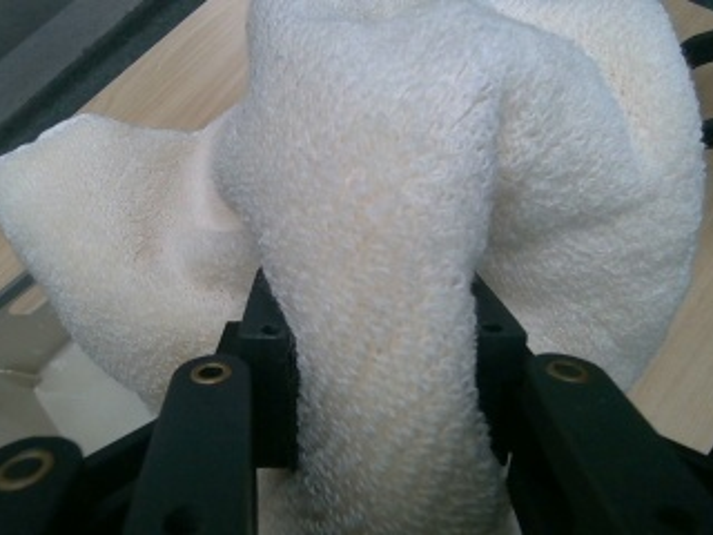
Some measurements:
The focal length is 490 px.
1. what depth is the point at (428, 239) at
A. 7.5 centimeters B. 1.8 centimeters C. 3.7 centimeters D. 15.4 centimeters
A
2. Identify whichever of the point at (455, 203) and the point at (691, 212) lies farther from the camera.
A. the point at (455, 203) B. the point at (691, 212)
B
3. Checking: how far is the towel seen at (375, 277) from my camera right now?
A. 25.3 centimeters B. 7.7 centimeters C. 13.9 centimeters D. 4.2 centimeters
B
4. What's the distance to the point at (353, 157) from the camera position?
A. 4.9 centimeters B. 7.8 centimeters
B
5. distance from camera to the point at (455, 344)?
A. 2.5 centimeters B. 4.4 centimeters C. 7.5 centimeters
C
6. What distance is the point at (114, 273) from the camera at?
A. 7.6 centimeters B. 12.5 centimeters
B
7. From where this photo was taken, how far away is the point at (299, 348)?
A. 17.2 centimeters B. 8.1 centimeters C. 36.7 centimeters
B
